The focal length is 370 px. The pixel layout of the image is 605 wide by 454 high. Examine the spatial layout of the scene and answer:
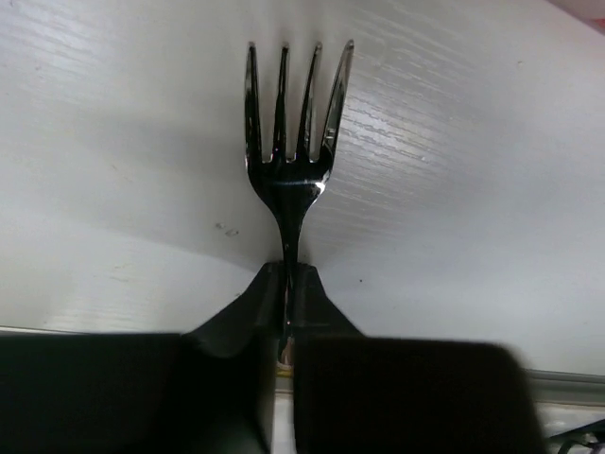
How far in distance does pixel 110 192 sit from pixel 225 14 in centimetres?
6.4

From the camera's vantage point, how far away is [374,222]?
0.13 meters

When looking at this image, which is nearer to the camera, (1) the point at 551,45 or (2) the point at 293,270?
(1) the point at 551,45

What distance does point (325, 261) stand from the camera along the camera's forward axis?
148 mm

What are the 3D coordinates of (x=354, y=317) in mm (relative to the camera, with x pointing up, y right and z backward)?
(-42, 25, -181)

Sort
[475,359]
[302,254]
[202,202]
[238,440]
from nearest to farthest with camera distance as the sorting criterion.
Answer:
1. [475,359]
2. [238,440]
3. [202,202]
4. [302,254]

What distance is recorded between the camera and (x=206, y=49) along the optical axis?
86 millimetres

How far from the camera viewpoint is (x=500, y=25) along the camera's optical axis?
8.9 centimetres

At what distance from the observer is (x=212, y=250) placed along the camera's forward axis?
0.14 m

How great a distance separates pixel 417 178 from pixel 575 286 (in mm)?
123

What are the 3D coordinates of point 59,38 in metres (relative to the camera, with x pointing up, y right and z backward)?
(0.043, -0.054, -0.082)

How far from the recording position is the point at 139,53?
85 mm

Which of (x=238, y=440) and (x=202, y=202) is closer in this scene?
(x=238, y=440)

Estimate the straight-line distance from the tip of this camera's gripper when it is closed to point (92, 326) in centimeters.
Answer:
9.3

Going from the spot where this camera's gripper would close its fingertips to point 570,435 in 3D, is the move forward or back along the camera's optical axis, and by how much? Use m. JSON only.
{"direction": "forward", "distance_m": 0.224}

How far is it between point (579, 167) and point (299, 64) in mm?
104

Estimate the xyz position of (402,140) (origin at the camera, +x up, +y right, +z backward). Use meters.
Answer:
(0.027, 0.030, -0.110)

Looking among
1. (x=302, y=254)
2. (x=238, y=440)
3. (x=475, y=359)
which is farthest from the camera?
(x=302, y=254)

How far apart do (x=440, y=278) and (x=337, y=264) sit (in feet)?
0.16

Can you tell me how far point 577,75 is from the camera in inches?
3.97

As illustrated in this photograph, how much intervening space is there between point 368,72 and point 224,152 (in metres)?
0.04

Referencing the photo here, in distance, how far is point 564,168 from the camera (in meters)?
0.12

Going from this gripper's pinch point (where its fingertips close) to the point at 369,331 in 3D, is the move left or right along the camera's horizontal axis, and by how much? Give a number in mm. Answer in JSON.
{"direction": "right", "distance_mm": 41}

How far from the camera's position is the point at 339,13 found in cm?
8.4

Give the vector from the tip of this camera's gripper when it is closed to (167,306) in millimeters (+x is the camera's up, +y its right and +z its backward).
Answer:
(-16, -52, -9)

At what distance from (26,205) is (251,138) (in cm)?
7.4
